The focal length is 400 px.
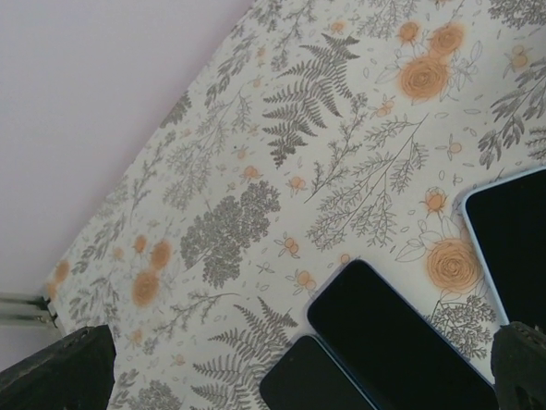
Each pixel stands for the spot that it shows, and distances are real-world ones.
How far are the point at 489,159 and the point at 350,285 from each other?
15.0cm

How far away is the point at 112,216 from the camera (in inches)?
20.55

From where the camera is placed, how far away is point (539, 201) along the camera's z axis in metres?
0.273

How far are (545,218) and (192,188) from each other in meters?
0.345

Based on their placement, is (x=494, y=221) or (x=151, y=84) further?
(x=151, y=84)

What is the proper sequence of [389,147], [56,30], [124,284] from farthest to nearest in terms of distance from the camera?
1. [124,284]
2. [56,30]
3. [389,147]

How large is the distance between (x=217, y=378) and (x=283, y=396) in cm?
7.4

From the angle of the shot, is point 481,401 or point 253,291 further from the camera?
point 253,291

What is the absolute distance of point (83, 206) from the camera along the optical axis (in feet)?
1.777

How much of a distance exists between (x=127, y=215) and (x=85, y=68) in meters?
0.175

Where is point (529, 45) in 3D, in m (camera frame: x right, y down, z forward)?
(0.213, -0.132, 0.317)

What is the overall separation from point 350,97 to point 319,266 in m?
0.167

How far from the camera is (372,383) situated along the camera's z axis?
299 mm

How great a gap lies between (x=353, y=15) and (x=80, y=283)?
45.5 centimetres

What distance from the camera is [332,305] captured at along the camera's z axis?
0.332 metres

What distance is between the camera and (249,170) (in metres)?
0.429

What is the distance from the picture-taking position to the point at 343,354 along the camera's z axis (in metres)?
0.316

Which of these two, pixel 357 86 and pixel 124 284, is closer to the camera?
pixel 357 86

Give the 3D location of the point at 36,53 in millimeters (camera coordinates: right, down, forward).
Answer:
(-235, -151, 406)

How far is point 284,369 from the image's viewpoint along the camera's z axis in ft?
1.110

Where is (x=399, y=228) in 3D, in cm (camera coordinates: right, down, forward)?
(10.6, 1.9, 33.0)

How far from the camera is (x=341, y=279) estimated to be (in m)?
0.334

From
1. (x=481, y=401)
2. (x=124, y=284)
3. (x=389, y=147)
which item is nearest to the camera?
(x=481, y=401)
